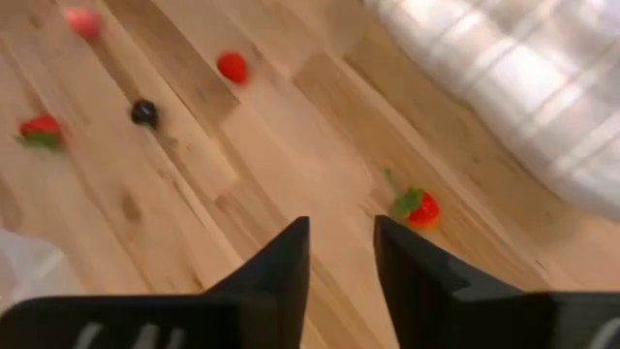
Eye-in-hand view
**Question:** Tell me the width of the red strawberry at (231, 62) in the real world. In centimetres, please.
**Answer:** Maybe 2.4 cm.

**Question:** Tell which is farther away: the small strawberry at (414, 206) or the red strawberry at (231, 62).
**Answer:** The red strawberry is the more distant one.

